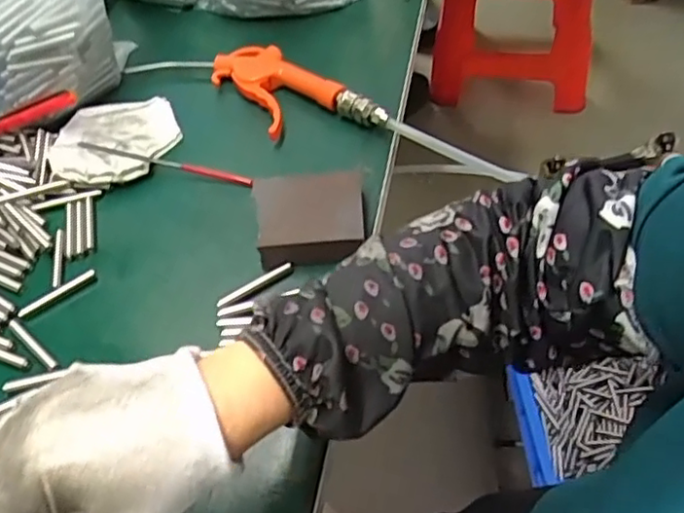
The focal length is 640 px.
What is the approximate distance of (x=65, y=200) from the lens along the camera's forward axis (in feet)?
1.728

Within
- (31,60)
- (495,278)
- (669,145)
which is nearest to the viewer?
(495,278)

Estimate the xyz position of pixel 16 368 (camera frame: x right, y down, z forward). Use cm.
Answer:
(-21.9, 7.5, 42.7)

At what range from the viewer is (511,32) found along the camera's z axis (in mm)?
2184

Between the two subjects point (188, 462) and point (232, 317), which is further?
point (232, 317)

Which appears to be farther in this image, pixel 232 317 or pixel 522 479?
pixel 522 479

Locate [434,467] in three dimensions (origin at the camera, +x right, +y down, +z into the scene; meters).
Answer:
(0.149, 0.341, 1.075)

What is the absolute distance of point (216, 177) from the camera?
527mm

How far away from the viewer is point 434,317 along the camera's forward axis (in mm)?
309

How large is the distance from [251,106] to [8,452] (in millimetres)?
409

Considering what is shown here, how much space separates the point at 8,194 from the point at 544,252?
0.438 m

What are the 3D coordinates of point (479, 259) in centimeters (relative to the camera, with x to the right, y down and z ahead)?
(6.6, 0.1, 31.3)

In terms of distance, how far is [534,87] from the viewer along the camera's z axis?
1845 millimetres

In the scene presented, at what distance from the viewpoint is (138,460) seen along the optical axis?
0.248 meters

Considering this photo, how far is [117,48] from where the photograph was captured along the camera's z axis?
68.0cm

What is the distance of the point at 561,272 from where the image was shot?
301 mm

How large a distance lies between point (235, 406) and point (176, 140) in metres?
0.352

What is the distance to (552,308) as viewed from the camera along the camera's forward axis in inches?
12.20

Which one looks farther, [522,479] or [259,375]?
[522,479]

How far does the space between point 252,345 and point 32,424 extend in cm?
9.3

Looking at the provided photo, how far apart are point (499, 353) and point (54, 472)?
0.211 meters

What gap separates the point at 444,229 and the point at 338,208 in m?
0.142

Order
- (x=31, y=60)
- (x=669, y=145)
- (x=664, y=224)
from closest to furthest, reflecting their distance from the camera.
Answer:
(x=664, y=224) → (x=31, y=60) → (x=669, y=145)
